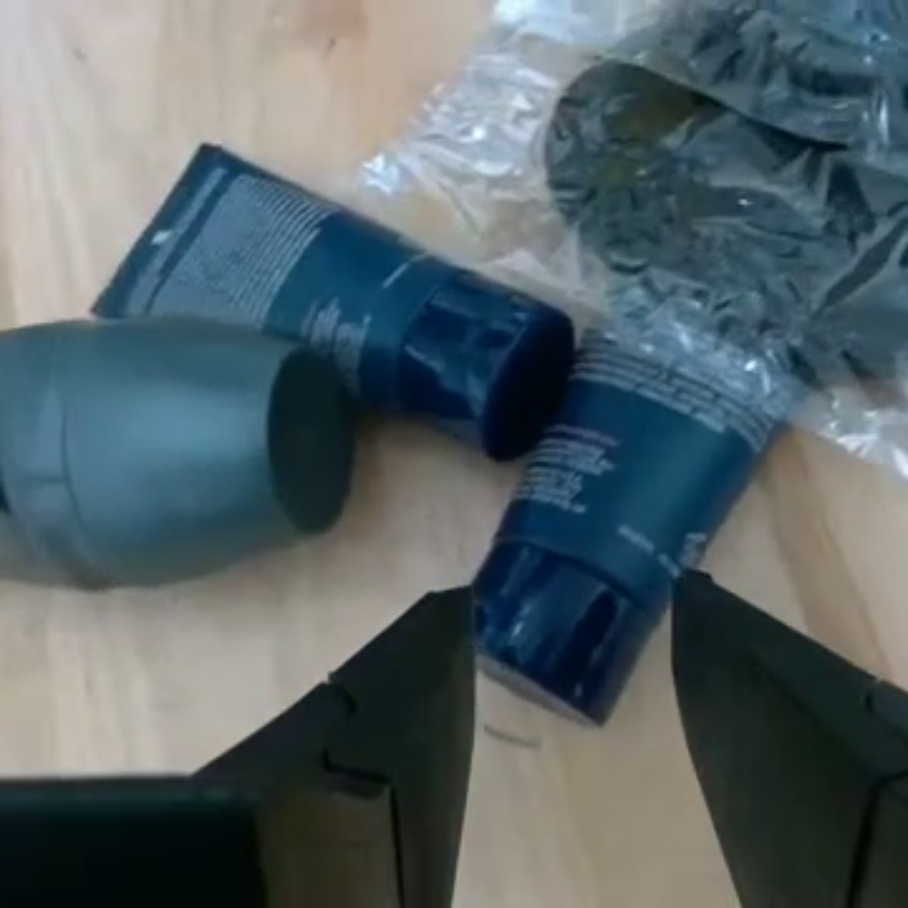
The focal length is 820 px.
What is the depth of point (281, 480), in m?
0.123
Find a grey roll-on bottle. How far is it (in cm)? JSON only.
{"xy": [69, 450], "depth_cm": 12.2}
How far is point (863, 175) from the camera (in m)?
0.136
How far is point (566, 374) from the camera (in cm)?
13.7
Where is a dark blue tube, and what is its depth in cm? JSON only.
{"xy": [624, 515], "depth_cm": 12.3}
